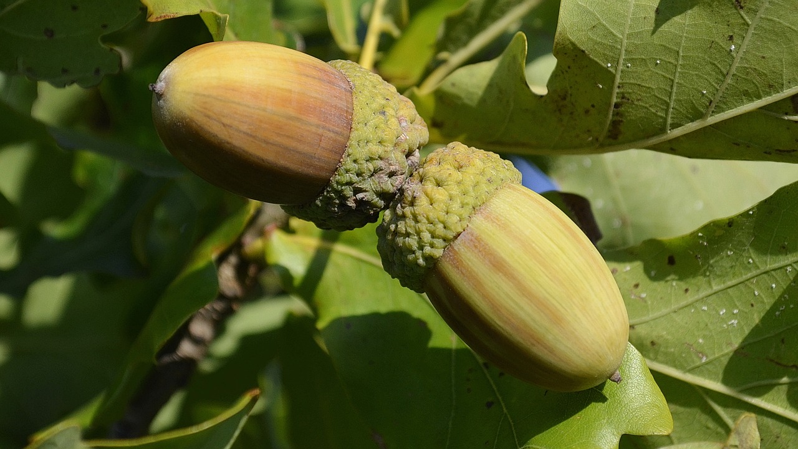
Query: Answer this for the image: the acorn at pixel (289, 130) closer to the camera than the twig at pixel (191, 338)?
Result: Yes.
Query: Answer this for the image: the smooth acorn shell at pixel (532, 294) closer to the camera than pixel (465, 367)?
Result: Yes.
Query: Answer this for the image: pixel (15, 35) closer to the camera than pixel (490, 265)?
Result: No.
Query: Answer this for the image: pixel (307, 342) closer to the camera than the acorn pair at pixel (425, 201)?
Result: No.
